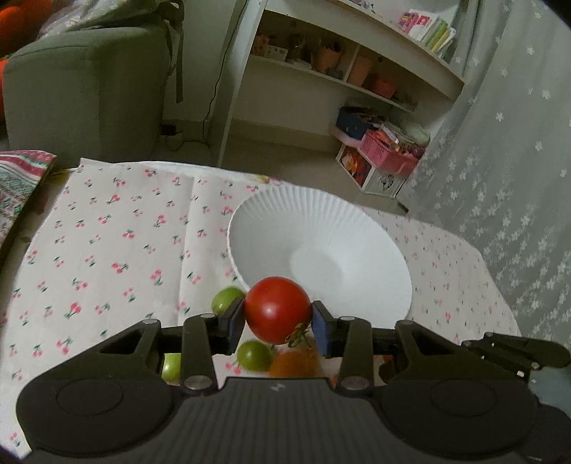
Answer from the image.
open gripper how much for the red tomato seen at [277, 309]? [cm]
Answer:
~3.6 centimetres
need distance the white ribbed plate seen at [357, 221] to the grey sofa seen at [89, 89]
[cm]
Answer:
~39.7 centimetres
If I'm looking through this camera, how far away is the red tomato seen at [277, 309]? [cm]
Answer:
~13.2 centimetres
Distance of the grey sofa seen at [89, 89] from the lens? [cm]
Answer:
~23.0 centimetres
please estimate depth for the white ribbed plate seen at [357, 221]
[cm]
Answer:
~33.9 centimetres
